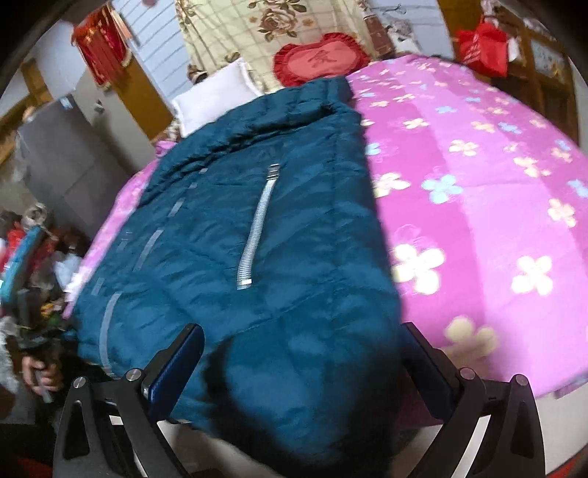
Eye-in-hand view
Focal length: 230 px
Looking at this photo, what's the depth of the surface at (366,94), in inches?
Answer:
around 16 inches
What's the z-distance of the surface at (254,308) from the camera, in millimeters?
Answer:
around 136 millimeters
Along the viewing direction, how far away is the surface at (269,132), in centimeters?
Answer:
around 31 centimeters
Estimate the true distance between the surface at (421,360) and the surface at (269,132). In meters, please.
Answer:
around 0.35 meters
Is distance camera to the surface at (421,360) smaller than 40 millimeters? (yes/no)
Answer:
no
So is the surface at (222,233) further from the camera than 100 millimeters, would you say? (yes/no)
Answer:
yes
